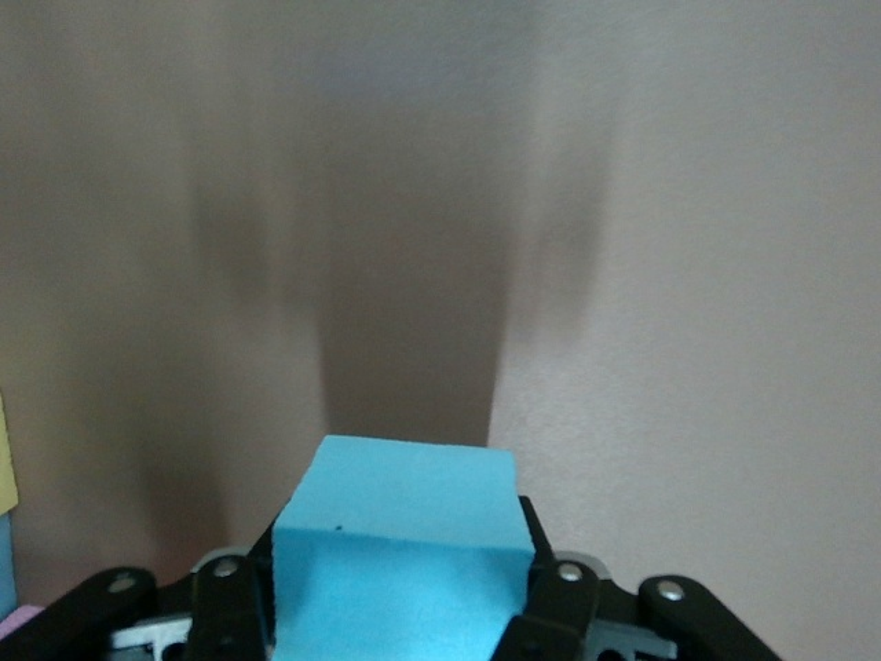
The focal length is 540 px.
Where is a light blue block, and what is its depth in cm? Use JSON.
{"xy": [405, 551], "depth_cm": 11.7}
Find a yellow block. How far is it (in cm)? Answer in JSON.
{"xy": [7, 478], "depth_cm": 23.7}
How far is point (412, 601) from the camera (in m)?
0.118
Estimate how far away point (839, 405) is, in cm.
19.7
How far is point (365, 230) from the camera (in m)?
0.195
